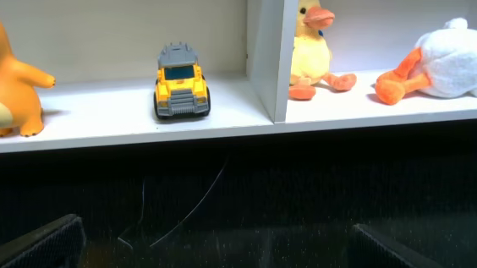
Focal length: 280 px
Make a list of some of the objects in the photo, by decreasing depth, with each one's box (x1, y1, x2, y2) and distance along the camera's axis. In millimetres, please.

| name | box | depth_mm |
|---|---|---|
| yellow plush duck | [288, 0, 356, 101] | 336 |
| yellow toy truck | [154, 43, 211, 119] | 302 |
| white plush toy | [376, 19, 477, 105] | 295 |

